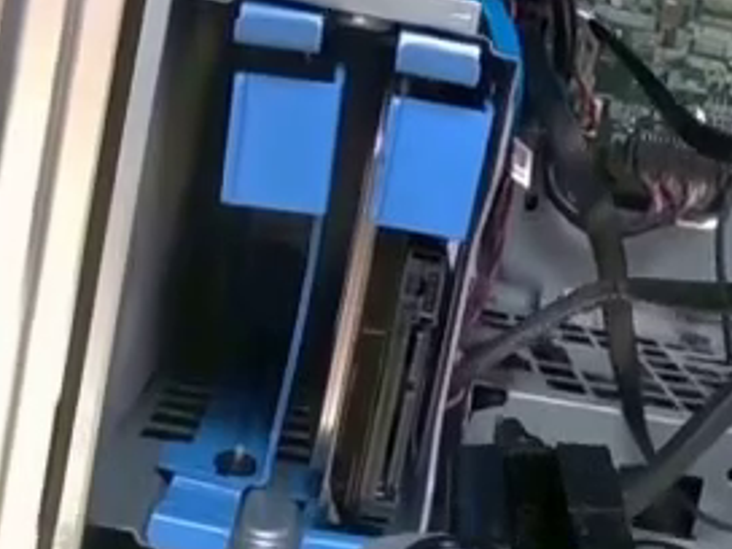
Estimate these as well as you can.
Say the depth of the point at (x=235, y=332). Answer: 14.0 in
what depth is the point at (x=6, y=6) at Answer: 14.0 in
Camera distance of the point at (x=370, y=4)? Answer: 8.0 in
